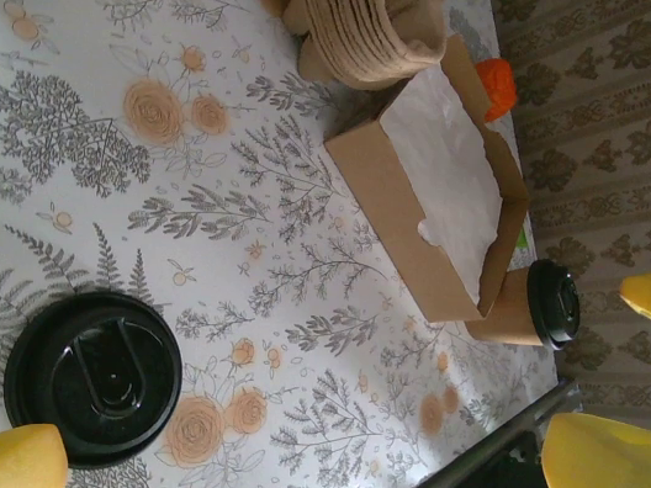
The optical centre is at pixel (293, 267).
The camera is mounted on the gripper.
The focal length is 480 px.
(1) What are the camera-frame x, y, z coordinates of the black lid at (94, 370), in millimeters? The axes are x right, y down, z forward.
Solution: -97, 50, 232
